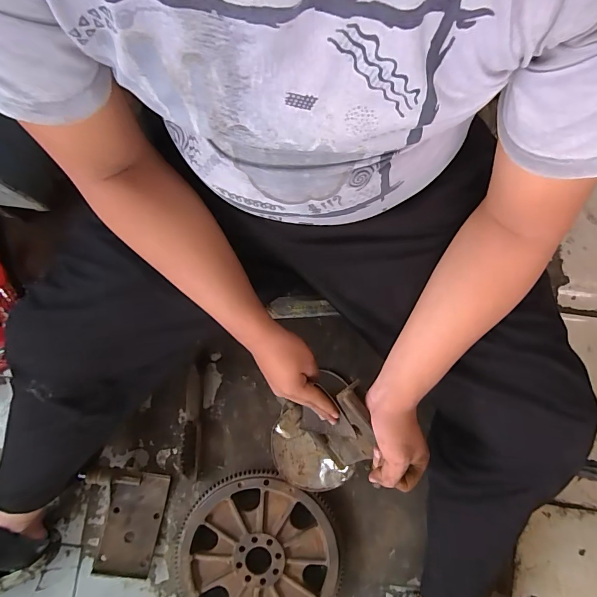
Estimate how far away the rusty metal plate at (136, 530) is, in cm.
74.5
